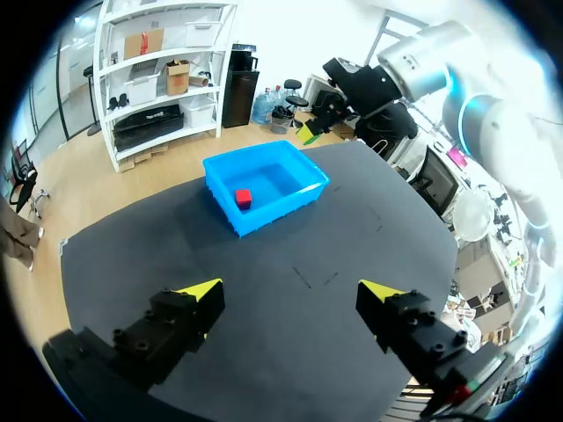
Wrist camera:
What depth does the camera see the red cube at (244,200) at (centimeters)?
35.0 centimeters, roughly.
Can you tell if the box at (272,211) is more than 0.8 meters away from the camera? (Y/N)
N.
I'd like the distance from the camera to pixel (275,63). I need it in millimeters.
1650 millimeters or so.
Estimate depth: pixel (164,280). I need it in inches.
Depth: 9.7 inches.
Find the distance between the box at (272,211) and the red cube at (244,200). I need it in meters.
Best guess: 0.062 meters.
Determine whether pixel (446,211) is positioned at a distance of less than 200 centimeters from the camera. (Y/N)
Y.
